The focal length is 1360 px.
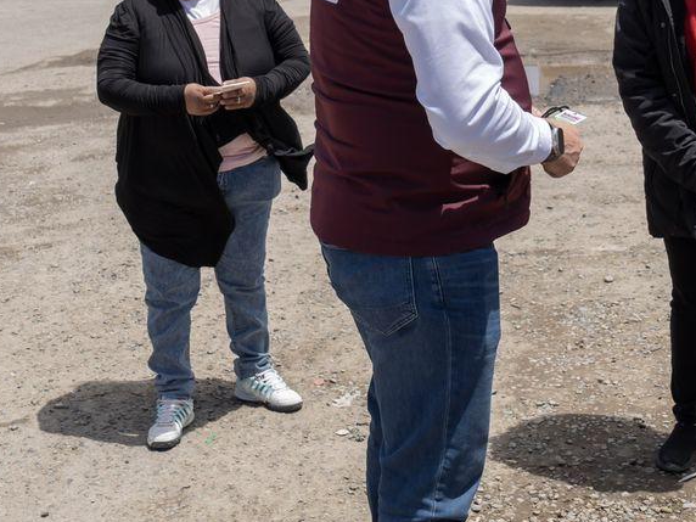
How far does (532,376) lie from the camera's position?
16.1 feet

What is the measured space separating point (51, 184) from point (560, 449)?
4.58 meters

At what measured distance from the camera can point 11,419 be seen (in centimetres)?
482

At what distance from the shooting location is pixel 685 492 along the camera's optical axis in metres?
4.01

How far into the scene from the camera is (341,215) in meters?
2.75

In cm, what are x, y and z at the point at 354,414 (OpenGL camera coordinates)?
(3, -52, -468)

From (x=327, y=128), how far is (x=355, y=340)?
262 cm

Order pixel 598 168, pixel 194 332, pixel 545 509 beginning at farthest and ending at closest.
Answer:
pixel 598 168, pixel 194 332, pixel 545 509

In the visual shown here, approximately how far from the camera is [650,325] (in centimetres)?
534

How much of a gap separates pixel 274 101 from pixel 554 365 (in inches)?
57.6

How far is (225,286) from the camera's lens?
4.67 metres

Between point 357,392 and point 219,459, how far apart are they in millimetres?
646

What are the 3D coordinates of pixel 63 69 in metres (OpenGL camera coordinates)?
(-2.54, 1.72, -12.33)

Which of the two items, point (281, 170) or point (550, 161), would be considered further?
point (281, 170)

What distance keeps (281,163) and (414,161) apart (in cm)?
191

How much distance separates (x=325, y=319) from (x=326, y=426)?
1.05m

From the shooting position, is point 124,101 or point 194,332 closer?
point 124,101

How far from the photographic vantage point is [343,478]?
166 inches

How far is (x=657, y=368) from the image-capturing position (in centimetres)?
492

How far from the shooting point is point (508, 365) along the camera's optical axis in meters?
5.03

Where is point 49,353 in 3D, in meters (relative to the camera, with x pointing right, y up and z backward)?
(-1.15, -0.35, -5.41)

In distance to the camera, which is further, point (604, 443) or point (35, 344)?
point (35, 344)

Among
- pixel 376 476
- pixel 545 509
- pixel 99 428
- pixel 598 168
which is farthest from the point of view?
pixel 598 168
